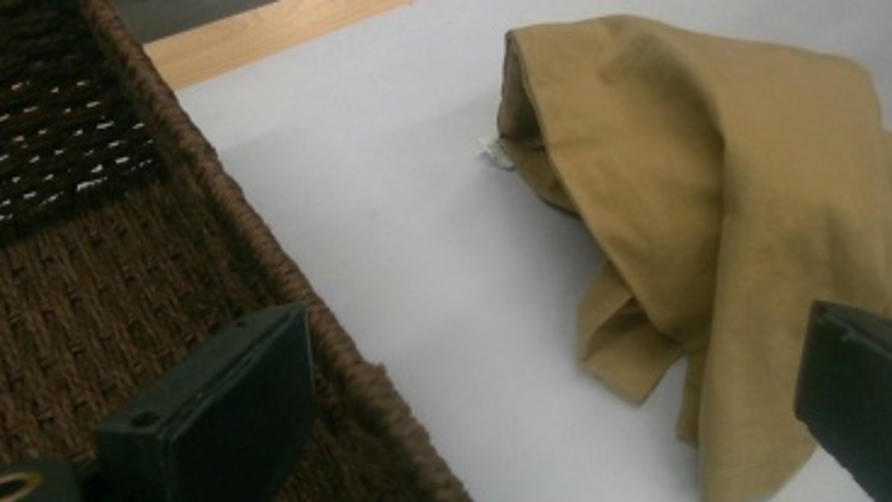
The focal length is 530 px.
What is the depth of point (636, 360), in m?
0.25
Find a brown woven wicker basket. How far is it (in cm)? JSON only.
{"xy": [134, 251], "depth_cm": 25.9}
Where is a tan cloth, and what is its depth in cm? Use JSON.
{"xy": [762, 207], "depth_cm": 18.9}
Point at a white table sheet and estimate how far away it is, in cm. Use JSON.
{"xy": [447, 265], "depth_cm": 28.0}
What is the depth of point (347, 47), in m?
0.38
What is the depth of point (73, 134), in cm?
25.0
